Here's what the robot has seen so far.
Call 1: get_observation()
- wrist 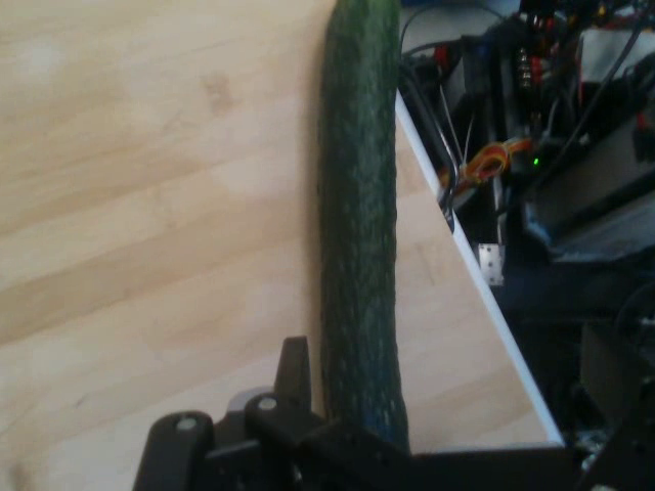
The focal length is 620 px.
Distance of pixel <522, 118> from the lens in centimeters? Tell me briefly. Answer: 65.4 cm or so.
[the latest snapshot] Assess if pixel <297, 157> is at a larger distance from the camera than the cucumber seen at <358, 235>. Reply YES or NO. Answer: YES
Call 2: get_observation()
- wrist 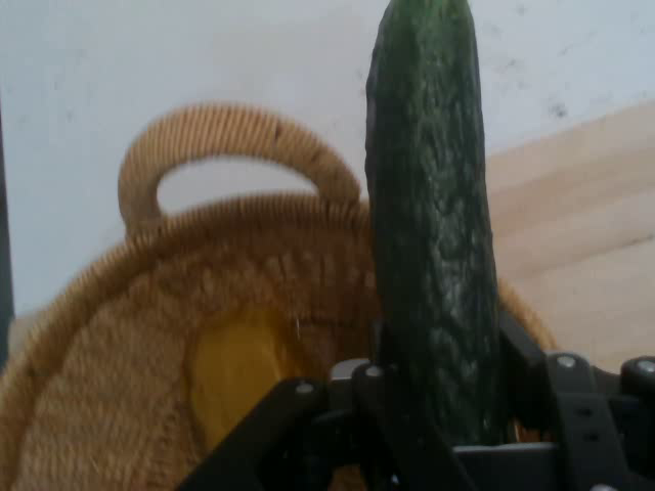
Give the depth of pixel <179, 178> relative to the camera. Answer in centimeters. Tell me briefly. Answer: Somewhere near 38.1 cm.
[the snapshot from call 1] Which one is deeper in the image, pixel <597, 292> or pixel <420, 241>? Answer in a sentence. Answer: Pixel <597, 292> is farther.
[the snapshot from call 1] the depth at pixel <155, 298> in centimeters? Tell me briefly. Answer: 29.1 cm or so.
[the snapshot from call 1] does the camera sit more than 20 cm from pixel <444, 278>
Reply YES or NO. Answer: YES
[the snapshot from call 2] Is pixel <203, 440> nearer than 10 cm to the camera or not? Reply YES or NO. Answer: NO
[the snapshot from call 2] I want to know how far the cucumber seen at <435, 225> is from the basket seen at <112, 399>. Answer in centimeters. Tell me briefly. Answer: Straight line: 21.8 cm.
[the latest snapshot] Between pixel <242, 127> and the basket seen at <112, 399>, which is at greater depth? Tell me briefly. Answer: The basket seen at <112, 399>, by depth.
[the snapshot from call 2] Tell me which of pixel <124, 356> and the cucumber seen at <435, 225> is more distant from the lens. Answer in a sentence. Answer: That would be pixel <124, 356>.
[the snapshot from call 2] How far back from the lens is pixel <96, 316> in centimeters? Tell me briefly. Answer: Depth: 29.8 cm.
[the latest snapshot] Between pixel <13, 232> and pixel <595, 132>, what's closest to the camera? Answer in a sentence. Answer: Pixel <595, 132> is closer to the camera.
